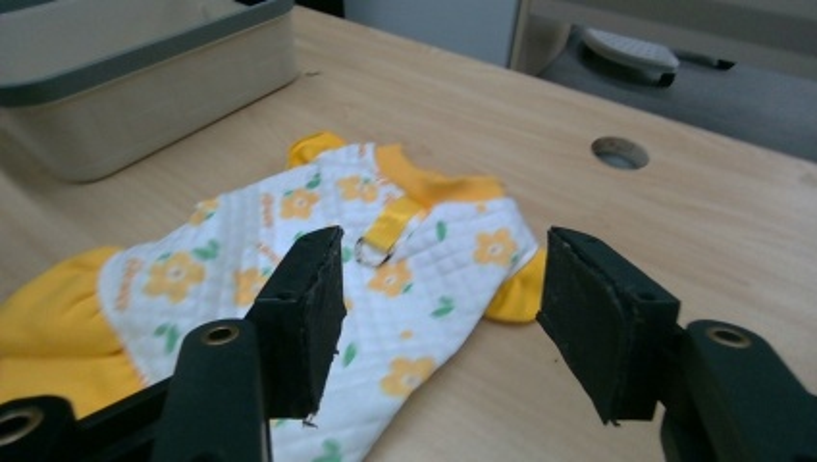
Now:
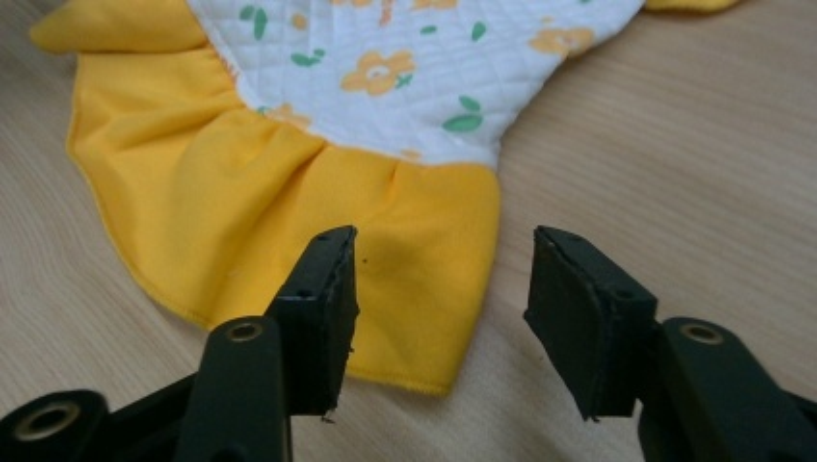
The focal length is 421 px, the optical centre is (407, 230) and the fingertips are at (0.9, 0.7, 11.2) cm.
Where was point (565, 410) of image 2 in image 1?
out of view
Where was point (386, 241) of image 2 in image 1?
out of view
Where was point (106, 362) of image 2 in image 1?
out of view
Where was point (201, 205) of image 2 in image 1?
out of view
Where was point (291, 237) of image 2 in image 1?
out of view
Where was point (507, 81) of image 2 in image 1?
[361, 425]
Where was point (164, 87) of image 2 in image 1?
[78, 392]
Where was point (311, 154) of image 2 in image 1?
out of view
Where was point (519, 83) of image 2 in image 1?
[371, 425]
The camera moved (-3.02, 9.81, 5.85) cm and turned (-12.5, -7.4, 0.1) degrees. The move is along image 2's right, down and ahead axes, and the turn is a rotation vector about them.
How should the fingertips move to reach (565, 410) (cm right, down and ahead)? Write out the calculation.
Same point in image 1: out of view, so can't triangulate
Estimated depth: about 11.2 cm
Right of the camera = (x - centre x) * depth / focal length = (565 - 407) * 11.2 / 421 = 4.2 cm
Down from the camera = (y - centre y) * depth / focal length = (410 - 230) * 11.2 / 421 = 4.8 cm
From the fingertips = (right, down, depth) - fingertips = (4.2, 4.8, 11.2) - (0.9, 0.7, 11.2) = (3.3, 4.1, 0.0) cm
Between the fingers? no
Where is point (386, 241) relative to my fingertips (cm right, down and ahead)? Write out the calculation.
Same point in image 1: out of view, so can't triangulate
Estimated depth: about 12.7 cm
Right of the camera = (x - centre x) * depth / focal length = (386 - 407) * 12.7 / 421 = -0.6 cm
Down from the camera = (y - centre y) * depth / focal length = (241 - 230) * 12.7 / 421 = 0.3 cm
From the fingertips = (right, down, depth) - fingertips = (-0.6, 0.3, 12.7) - (0.9, 0.7, 11.2) = (-1.5, -0.4, 1.5) cm
Between the fingers? maybe
